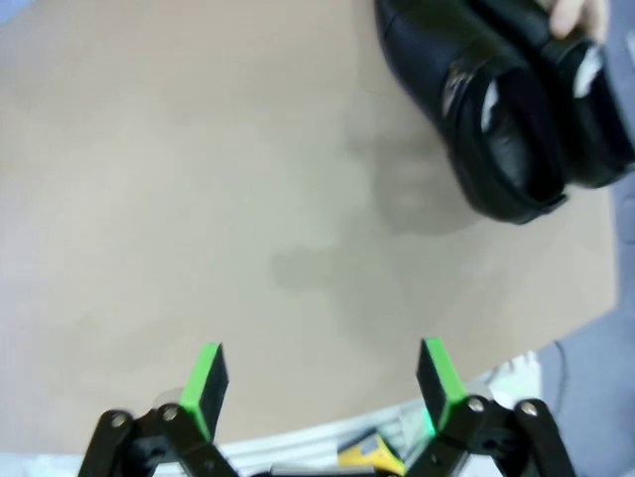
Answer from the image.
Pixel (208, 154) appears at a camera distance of 30 cm.
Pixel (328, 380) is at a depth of 34 cm.
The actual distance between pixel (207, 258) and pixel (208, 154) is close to 9 cm.
